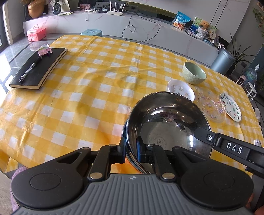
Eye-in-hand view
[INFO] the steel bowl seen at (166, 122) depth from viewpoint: 0.19 metres.
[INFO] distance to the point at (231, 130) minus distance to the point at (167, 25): -0.90 metres.
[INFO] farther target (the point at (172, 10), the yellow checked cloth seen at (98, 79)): The point at (172, 10).
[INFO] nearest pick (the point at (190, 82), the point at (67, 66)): The point at (67, 66).
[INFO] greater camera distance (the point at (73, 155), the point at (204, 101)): The point at (204, 101).
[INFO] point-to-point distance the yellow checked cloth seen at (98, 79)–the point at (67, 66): 0.13 metres.
